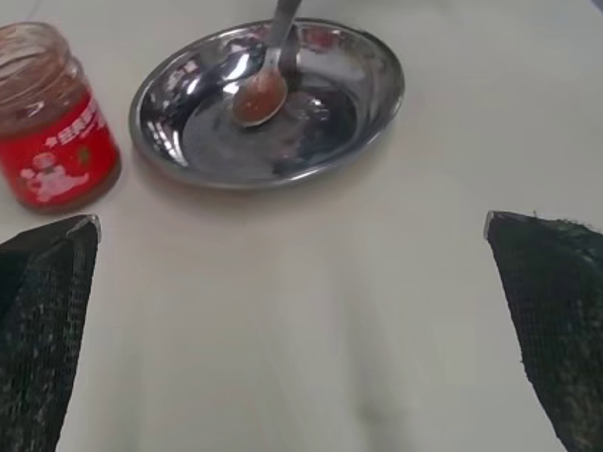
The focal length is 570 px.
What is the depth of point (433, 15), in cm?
35.4
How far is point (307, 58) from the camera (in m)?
0.321
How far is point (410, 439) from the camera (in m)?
0.180
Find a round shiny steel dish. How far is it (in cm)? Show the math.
Location: (347, 114)
Endpoints: (130, 115), (401, 95)
Apparent span = √((401 − 130)² + (115 − 95)²) = 272 px
Physical span ≈ 13.8 cm
Distance from the camera = focal length × physical span / apparent span = 570 × 13.8 / 272 = 28.9 cm
